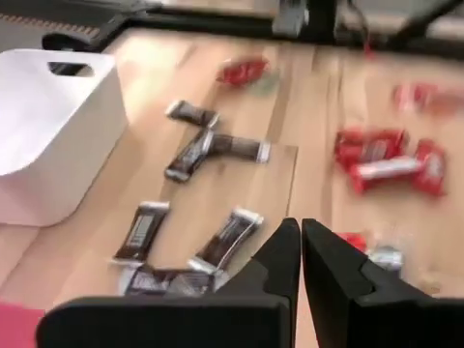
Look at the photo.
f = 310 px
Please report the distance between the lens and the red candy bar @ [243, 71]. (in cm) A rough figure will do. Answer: 47 cm
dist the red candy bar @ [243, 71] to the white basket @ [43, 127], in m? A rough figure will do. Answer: 0.27 m
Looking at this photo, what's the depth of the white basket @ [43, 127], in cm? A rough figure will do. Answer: 39 cm
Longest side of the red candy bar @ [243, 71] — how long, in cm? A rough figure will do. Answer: 8 cm
